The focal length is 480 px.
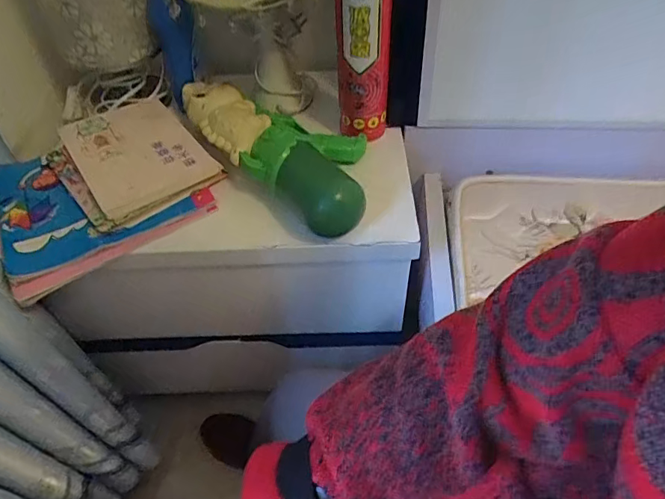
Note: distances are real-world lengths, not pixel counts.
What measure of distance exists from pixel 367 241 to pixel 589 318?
0.34 m

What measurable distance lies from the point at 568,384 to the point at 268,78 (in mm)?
580

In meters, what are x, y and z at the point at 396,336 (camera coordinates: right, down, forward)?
(0.094, 0.128, 0.713)

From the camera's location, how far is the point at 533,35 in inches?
16.30

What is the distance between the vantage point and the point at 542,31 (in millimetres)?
415

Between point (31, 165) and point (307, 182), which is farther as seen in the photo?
point (31, 165)

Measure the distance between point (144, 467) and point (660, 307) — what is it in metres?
0.79

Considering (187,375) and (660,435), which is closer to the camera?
(660,435)

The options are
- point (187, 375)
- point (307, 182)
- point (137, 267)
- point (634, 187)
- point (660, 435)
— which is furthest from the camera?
point (187, 375)

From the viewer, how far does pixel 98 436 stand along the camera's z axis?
0.66m

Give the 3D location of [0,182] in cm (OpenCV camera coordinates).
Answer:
(-41.6, -8.4, 60.6)

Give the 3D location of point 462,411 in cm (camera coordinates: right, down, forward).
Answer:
(7.0, 8.8, 26.3)

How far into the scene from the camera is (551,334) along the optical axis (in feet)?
0.78

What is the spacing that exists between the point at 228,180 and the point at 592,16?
0.42 m

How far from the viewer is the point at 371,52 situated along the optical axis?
569 mm

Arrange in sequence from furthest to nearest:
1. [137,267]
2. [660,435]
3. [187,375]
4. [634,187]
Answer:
[187,375] > [634,187] > [137,267] > [660,435]

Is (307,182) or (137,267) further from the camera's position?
(137,267)

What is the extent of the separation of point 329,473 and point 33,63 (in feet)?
2.33

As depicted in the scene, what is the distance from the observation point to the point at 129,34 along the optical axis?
0.63 metres

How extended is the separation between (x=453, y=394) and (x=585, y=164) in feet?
2.03

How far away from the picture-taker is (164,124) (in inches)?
24.83

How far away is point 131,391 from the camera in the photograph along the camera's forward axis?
0.85m

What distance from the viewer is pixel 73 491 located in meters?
0.64
